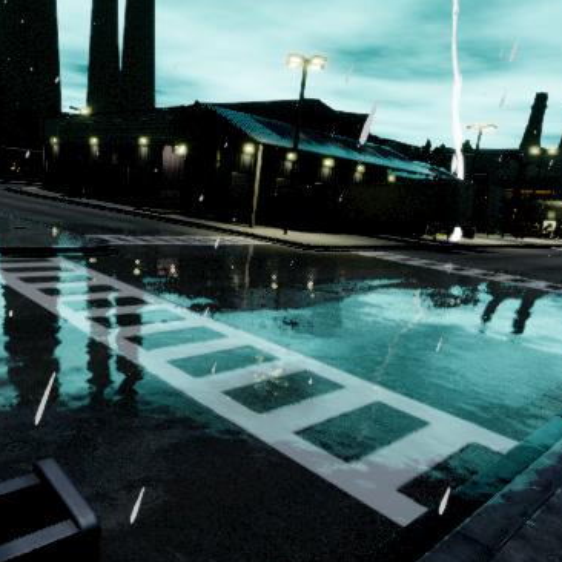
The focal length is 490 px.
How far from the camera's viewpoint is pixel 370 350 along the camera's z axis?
31.8ft

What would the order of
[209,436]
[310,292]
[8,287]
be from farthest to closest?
[310,292] > [8,287] > [209,436]

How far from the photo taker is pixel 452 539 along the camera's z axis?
3841 mm

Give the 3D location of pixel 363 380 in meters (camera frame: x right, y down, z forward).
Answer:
(1.32, 1.64, 8.03)

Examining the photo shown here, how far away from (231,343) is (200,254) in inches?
466

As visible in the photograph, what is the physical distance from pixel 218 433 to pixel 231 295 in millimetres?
7754

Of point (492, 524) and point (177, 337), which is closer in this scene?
point (492, 524)

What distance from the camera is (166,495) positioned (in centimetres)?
432

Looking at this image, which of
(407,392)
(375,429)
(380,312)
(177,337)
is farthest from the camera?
(380,312)

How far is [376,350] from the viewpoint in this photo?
9.75 meters

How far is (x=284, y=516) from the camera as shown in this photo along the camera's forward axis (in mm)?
4258

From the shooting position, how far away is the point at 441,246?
36.5m

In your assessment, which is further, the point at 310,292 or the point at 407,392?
the point at 310,292

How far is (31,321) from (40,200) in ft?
128

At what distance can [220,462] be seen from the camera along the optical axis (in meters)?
4.99

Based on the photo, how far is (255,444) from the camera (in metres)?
5.47

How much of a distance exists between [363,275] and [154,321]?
11.3 m

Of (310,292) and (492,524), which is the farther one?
(310,292)

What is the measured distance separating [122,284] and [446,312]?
29.6 ft

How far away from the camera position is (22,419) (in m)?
5.30

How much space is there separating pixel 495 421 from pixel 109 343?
618cm

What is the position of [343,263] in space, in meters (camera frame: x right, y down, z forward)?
(2.71, -0.71, 22.60)

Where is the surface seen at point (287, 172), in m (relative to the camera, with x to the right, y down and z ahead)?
(0.41, -9.11, 43.58)
